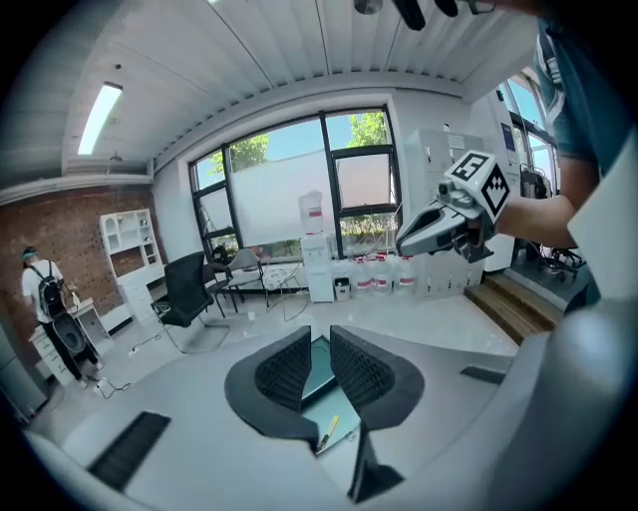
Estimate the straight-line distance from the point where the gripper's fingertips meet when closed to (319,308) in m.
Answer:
2.711

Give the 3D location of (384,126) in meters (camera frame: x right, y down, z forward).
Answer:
(1.376, -2.767, 2.562)

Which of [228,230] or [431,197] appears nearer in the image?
[431,197]

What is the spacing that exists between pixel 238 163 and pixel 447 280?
5181 millimetres

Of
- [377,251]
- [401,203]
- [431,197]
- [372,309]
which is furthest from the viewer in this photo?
[377,251]

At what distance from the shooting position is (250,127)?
2632mm

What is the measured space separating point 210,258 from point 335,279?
12.478ft

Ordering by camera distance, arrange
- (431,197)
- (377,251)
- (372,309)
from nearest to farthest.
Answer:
(431,197) < (372,309) < (377,251)

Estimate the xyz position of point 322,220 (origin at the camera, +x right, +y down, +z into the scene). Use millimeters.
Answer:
(28, -588, 2610)

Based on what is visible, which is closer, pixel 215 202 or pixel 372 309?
pixel 372 309

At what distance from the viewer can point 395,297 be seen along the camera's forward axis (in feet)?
8.527

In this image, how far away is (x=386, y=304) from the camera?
2.464m

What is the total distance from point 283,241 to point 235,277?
1.429 m

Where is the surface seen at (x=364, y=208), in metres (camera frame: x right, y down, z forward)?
(0.952, -0.997, 3.165)

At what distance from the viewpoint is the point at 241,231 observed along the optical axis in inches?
144.76

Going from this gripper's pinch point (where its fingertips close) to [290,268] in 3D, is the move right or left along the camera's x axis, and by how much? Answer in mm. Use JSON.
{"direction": "left", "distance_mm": 595}

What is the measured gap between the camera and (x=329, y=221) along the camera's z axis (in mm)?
3318

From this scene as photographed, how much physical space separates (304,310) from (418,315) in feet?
6.297

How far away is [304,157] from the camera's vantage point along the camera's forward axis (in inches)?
117.40

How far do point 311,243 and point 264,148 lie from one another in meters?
2.626

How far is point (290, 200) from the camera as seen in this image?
10.869 feet

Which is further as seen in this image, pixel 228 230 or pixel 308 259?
pixel 228 230

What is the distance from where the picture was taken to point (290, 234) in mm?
3580

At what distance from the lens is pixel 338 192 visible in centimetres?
310.6

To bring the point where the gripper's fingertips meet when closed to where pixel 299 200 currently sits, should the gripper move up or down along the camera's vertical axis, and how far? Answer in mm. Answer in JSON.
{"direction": "up", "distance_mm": 970}

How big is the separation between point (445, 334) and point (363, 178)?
319.8 cm

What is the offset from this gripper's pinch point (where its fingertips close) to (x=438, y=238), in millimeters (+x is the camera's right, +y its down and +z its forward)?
(193, -80, 111)
